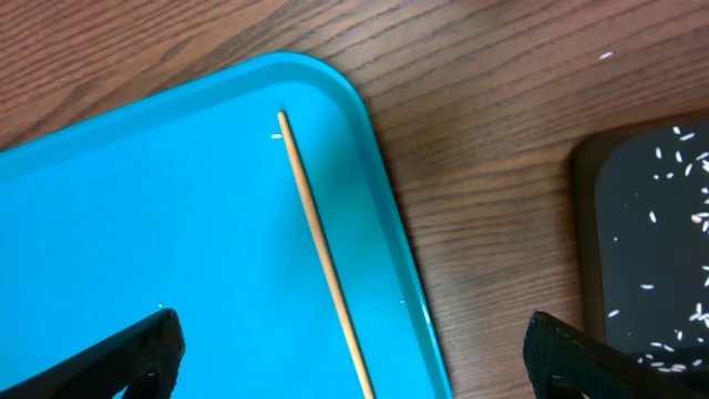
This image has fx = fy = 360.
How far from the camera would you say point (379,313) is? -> 9.8 in
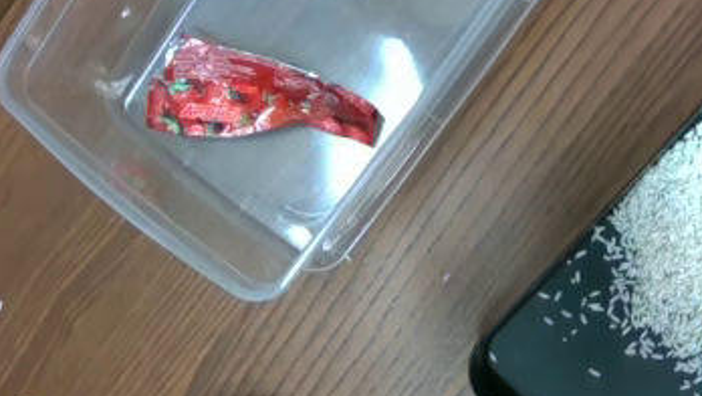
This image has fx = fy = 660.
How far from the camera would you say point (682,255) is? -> 13.8 in
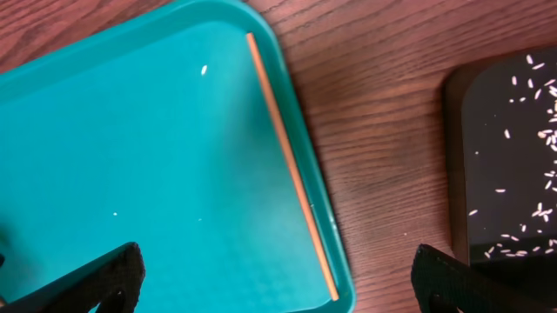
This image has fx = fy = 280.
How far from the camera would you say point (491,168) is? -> 8.2 in
